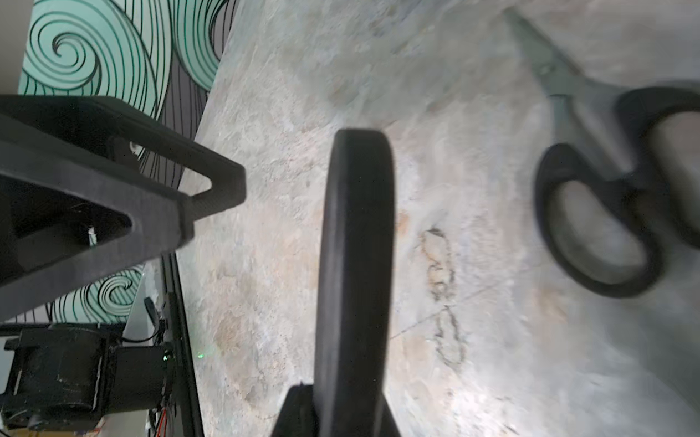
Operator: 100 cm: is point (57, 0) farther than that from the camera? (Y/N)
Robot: N
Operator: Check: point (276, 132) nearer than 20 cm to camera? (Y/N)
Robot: N
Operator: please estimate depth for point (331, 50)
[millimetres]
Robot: 250 mm
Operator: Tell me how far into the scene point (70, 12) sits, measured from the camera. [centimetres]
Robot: 43 cm
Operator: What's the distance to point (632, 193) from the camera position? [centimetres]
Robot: 11 cm
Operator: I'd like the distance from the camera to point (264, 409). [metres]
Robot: 0.27 m
